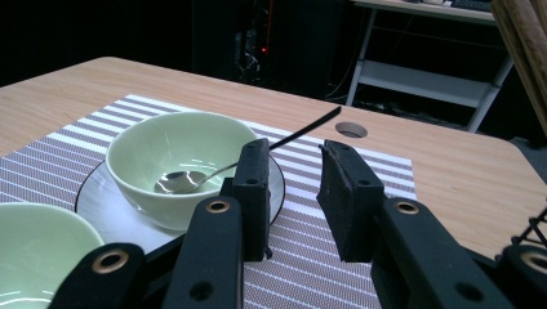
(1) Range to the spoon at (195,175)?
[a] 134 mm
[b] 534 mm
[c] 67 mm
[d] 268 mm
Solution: d
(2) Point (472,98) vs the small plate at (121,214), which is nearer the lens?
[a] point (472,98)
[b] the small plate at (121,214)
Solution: b
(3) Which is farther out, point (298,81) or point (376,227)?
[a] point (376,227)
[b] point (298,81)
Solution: b
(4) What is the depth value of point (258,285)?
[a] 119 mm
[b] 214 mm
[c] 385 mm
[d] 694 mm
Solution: b
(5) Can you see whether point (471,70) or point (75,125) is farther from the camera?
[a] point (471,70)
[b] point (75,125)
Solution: a
